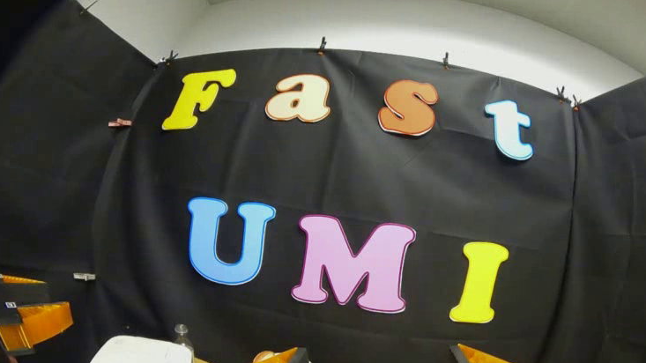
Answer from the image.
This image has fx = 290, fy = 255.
1. Is the spot at pixel [335, 164] further away from the camera than the spot at pixel [582, 81]?
no
2. What's the camera's distance to the spot at pixel [175, 107] in inches?
39.6
3. Tell me how far into the scene the spot at pixel [550, 62] sits, measured from the camera. In inches, please.
44.0
4. Distance of the spot at pixel [519, 322] from the lens in inches?
25.6
